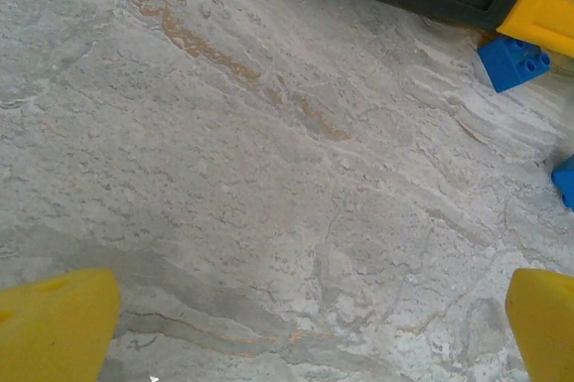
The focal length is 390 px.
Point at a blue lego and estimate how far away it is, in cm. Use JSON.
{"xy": [512, 62], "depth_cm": 23.3}
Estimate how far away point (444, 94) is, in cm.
23.1
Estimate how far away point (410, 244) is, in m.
0.20
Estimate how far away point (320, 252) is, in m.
0.18
